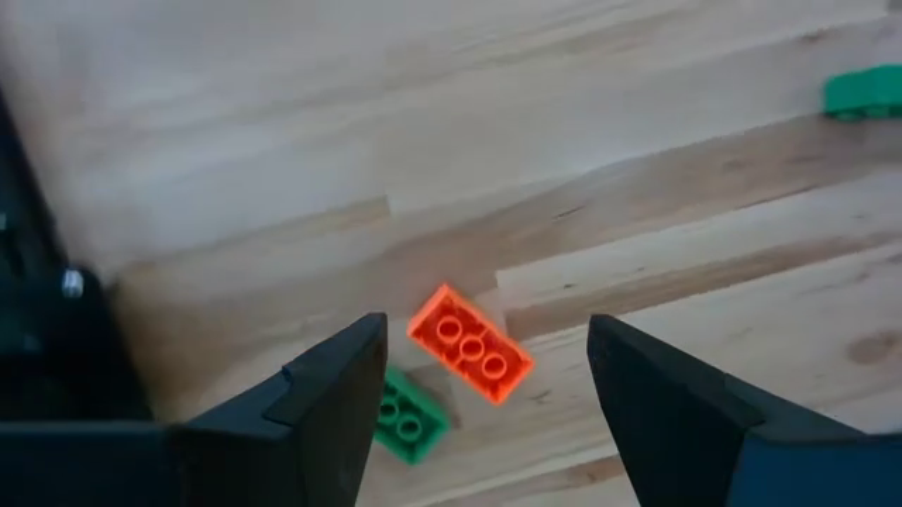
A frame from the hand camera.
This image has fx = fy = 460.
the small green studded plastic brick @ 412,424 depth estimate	26cm
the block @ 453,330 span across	3cm
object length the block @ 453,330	7cm
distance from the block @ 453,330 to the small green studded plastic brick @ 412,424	6cm
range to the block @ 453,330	25cm
